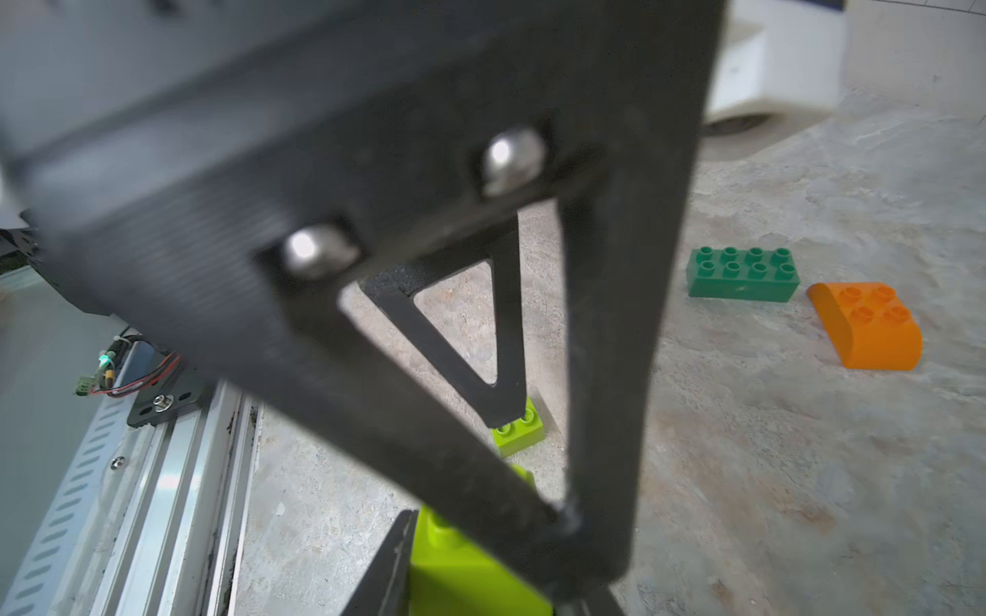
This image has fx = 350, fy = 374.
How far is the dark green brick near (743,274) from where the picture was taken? ~10 inches.
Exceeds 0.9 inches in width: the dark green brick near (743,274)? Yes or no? Yes.
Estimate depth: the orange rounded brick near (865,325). ~8 inches.
